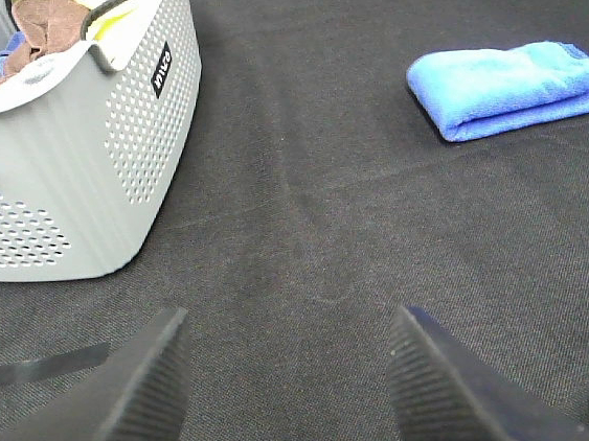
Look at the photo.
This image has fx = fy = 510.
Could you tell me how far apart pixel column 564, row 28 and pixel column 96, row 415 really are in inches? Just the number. 27.5
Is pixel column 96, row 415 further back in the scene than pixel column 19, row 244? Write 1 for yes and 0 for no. 0
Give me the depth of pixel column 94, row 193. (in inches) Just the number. 14.6
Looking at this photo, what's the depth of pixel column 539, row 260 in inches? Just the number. 16.5
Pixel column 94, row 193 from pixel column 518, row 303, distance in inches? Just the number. 12.8
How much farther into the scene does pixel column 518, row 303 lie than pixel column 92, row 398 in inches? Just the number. 12.5
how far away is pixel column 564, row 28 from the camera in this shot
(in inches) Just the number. 24.5
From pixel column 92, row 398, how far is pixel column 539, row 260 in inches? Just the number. 16.1
